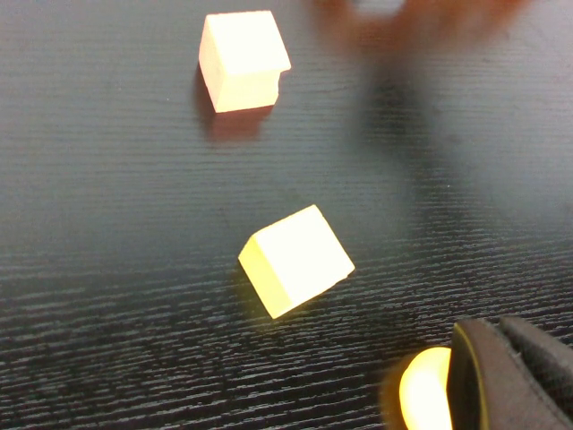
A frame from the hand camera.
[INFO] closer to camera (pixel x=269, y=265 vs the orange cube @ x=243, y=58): pixel x=269, y=265
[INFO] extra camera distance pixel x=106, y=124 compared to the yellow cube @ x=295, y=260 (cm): 4.4
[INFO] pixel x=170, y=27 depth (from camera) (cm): 32.5
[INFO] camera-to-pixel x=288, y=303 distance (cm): 24.2
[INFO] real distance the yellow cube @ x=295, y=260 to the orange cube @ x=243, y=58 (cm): 11.3
